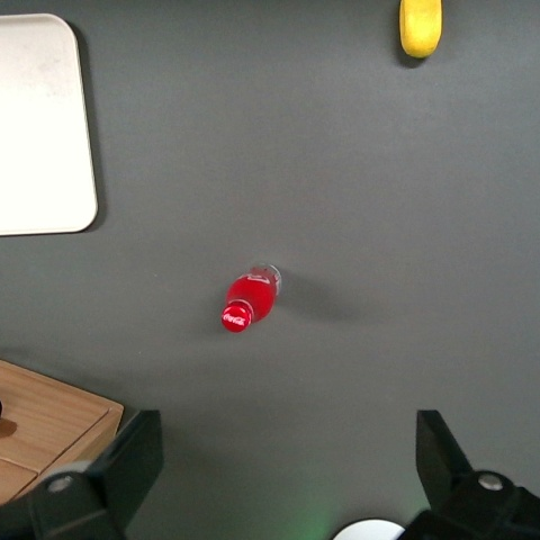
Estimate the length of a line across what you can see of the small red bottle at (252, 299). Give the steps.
True span ≈ 5.3 cm
Opposite edges: (234, 281), (267, 314)
Span in the image = sqrt((267 - 234)^2 + (314 - 281)^2) = 47 px
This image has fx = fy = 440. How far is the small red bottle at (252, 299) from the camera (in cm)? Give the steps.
Depth = focal length * true span / span in the image = 440 * 5.3 / 47 = 49.6 cm
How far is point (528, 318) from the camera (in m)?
0.602
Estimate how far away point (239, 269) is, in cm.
59.4
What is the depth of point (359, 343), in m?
0.609
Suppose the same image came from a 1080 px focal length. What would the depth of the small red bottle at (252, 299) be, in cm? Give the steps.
Depth = focal length * true span / span in the image = 1080 * 5.3 / 47 = 121.8 cm
